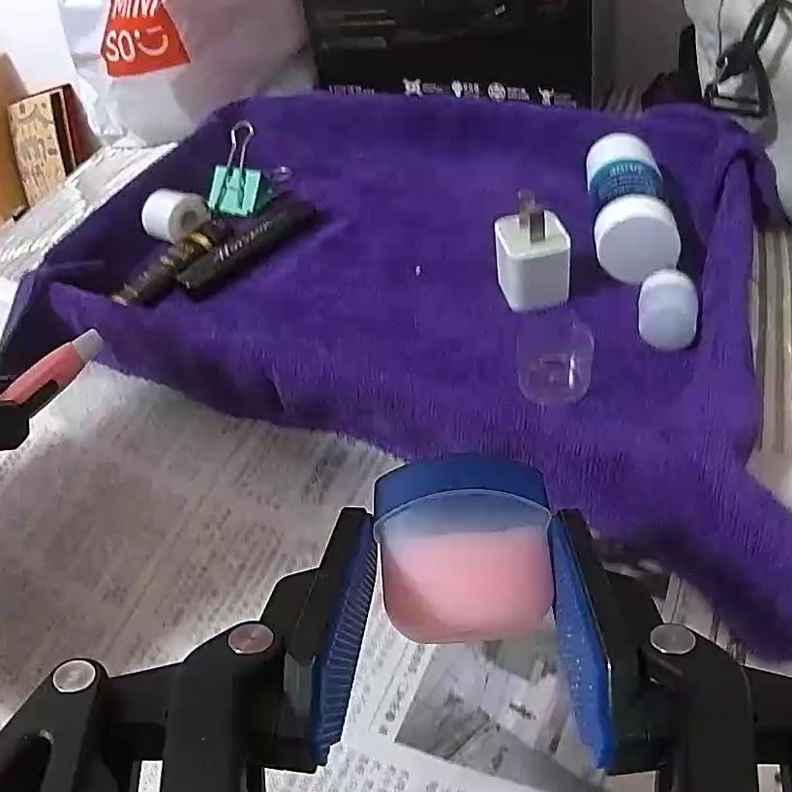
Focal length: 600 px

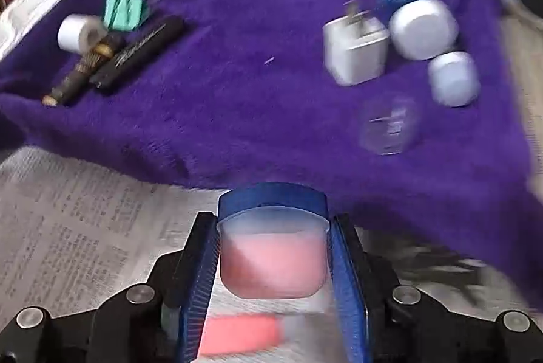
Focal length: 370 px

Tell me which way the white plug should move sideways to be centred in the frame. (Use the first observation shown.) left
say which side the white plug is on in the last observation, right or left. right
